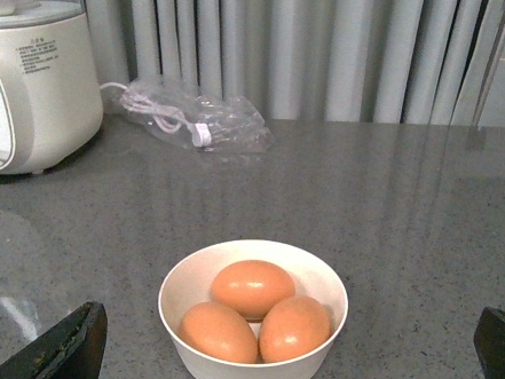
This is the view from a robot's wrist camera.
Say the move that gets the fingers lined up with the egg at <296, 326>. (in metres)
Right by 0.020 m / down by 0.118 m
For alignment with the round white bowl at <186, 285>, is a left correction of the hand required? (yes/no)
Yes
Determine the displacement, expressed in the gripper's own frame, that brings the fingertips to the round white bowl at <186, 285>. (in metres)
Left by 0.051 m / down by 0.129 m / forward by 0.174 m
